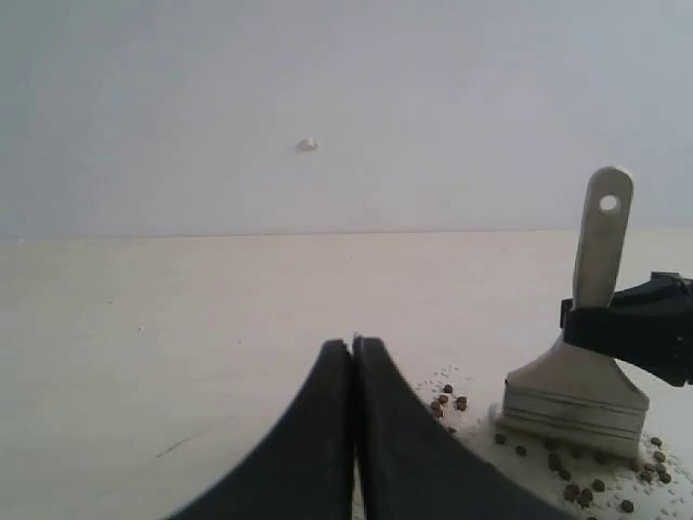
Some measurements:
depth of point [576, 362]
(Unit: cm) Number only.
35.8
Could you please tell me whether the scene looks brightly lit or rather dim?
The scene looks rather dim, with soft, muted lighting.
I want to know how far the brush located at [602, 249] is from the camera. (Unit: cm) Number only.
30.3
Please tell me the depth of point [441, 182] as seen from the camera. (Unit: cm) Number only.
74.2
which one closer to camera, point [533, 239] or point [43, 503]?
point [43, 503]
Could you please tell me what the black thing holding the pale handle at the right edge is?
A robot gripper.
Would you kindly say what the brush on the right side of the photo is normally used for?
It is normally used for brushing or sweeping.
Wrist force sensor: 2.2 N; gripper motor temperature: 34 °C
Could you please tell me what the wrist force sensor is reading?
The wrist force sensor is reading 2.2 N.
